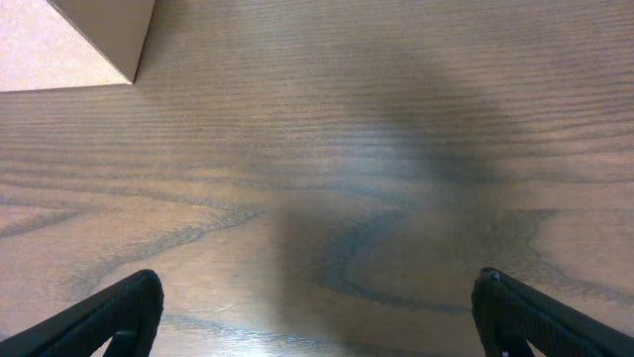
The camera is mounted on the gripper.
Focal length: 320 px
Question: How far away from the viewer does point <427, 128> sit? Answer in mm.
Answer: 196 mm

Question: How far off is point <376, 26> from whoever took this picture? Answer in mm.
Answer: 229 mm

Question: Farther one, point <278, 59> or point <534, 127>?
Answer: Point <278, 59>

